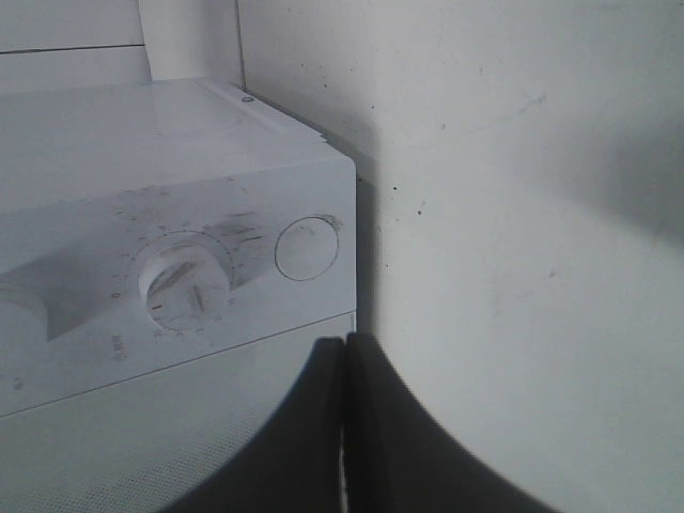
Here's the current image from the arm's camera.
Distance of the spot at (40, 213) from the lens? Answer: 8.5 inches
I'd like the distance from the camera to the spot at (500, 159). Answer: 7.5 inches
Checking: how far is the spot at (40, 213) from the spot at (640, 241)? Answer: 8.4 inches
Depth to the spot at (79, 327), please. Answer: 9.3 inches
